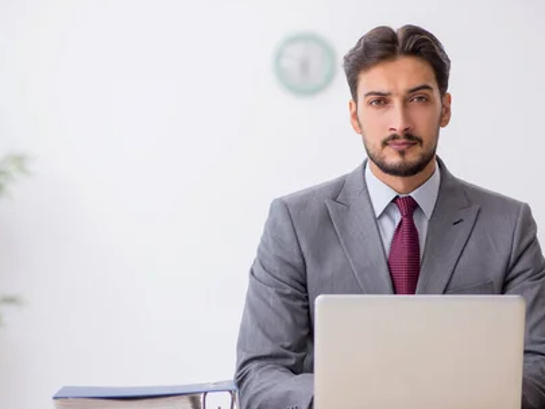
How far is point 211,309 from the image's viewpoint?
5.30 m

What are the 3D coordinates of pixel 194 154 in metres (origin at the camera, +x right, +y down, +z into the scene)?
(-0.38, -0.24, 5.28)

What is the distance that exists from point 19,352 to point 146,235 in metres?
0.83

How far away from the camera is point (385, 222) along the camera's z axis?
2.54 metres

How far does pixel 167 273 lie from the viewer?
17.3ft

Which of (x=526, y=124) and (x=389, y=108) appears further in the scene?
(x=526, y=124)

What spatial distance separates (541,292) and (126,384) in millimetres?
3171

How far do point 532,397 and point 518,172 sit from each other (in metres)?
3.21

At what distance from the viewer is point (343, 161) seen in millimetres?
5269

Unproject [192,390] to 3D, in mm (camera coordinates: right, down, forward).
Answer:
(-135, 314, 1844)

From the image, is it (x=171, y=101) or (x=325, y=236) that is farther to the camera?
(x=171, y=101)

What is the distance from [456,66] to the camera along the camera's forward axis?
5305 millimetres

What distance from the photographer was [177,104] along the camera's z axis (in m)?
5.28

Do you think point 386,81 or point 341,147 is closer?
point 386,81

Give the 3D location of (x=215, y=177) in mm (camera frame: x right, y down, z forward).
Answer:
(-278, -131, 5278)

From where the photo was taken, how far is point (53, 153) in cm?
525

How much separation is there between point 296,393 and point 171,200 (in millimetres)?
3214

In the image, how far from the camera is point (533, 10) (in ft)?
17.4

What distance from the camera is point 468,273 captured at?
2.47 m

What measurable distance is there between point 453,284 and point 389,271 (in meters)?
0.15

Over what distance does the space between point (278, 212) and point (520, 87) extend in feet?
10.0
